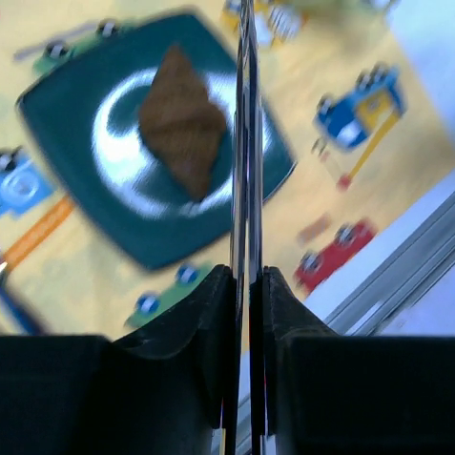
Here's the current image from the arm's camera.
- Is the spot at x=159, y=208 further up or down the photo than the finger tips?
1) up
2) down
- 1)
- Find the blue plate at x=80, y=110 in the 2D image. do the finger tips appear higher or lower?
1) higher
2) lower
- 2)
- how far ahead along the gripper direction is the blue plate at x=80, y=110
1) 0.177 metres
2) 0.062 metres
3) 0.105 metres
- 1)
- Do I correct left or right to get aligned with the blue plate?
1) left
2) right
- 1)
